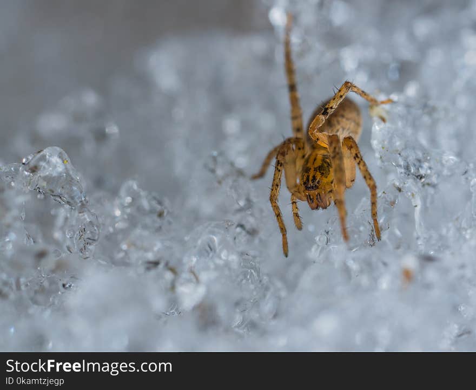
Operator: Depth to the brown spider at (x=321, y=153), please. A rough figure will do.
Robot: Roughly 5 cm from the viewpoint.
